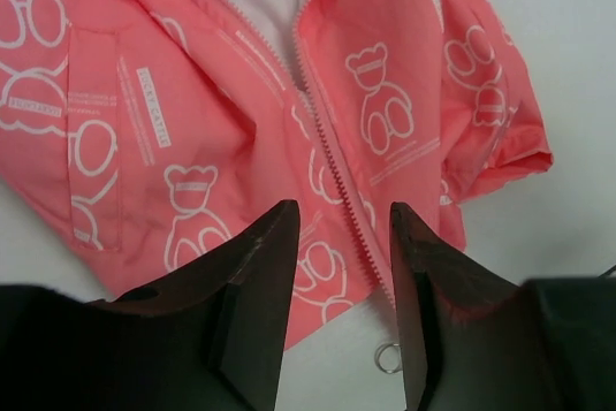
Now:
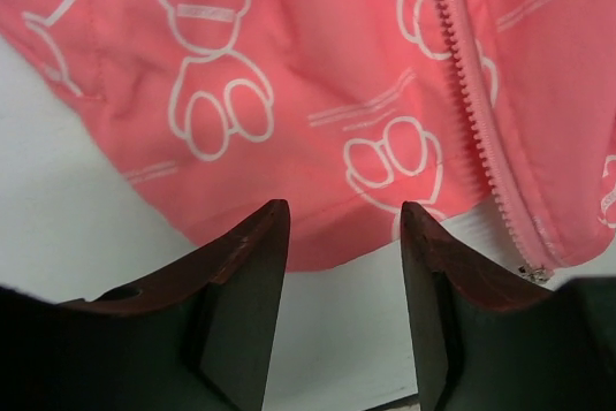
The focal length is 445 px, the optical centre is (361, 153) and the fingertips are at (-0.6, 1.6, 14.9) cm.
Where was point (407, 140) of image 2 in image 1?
[321, 257]
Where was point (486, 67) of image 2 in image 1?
[366, 207]
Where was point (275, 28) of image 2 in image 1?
[232, 192]
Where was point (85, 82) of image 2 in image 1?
[108, 239]
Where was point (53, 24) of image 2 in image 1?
[95, 202]
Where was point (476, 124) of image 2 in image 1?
[364, 241]
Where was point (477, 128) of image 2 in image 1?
[365, 243]
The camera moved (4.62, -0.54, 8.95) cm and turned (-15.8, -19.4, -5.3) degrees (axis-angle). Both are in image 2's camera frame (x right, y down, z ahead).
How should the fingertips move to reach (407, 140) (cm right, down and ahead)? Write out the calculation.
Match in image 1: (321, 257)
Lens distortion: small
Without the rotation = (321, 257) rotated by (15.8, 19.4, 5.3) degrees = (470, 135)
Parallax in x = 470 - 407 = 63 px
Pixels from centre = 470 - 361 = 109 px
Depth = (focal length · move right - pixels from centre · move ahead) / parallax = (445 · 4.62 - 109 · 8.95) / 63 = (2055.9 - 975.55) / 63 = 1080.35 / 63 = 17.1 cm
Right of the camera = (x - centre x) · depth / focal length = (407 - 361) · 17.1 / 445 = 1.8 cm
Down from the camera = (y - centre y) · depth / focal length = (140 - 153) · 17.1 / 445 = -0.5 cm
From the fingertips = (right, down, depth) - fingertips = (1.8, -0.5, 17.1) - (-0.6, 1.6, 14.9) = (2.4, -2.1, 2.2) cm
Would closing now pinch that exact spot? no
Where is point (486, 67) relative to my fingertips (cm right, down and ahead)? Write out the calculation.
Match in image 1: (366, 207)
Lens distortion: small
Without the rotation = (366, 207) rotated by (15.8, 19.4, 5.3) degrees = (525, 90)
Parallax in x = 525 - 486 = 39 px
Pixels from centre = 525 - 361 = 164 px
Depth = (focal length · move right - pixels from centre · move ahead) / parallax = (445 · 4.62 - 164 · 8.95) / 39 = (2055.9 - 1467.8) / 39 = 588.1 / 39 = 15.1 cm
Right of the camera = (x - centre x) · depth / focal length = (486 - 361) · 15.1 / 445 = 4.2 cm
Down from the camera = (y - centre y) · depth / focal length = (67 - 153) · 15.1 / 445 = -2.9 cm
From the fingertips = (right, down, depth) - fingertips = (4.2, -2.9, 15.1) - (-0.6, 1.6, 14.9) = (4.8, -4.5, 0.2) cm
Would closing now pinch that exact spot? no
